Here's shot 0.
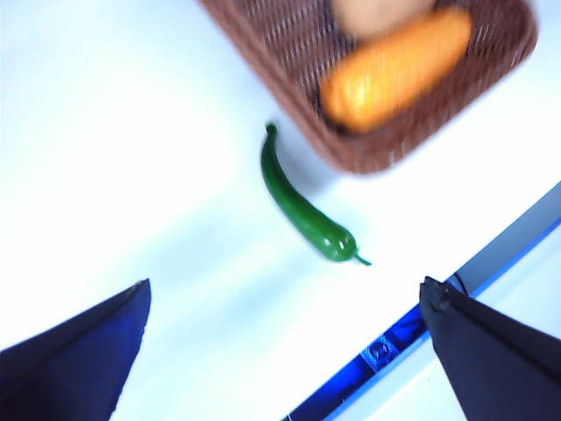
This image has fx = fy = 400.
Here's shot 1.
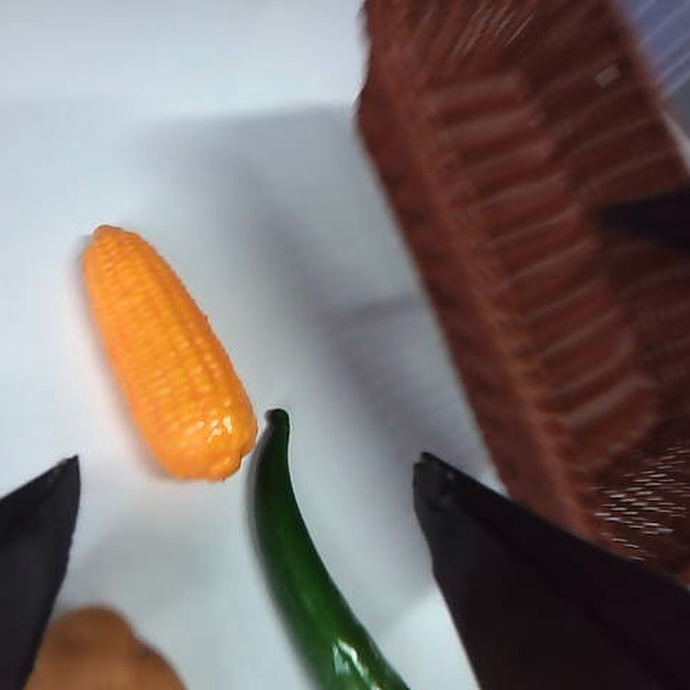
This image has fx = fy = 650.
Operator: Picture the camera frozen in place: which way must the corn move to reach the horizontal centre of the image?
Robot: Right
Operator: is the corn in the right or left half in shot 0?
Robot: Right
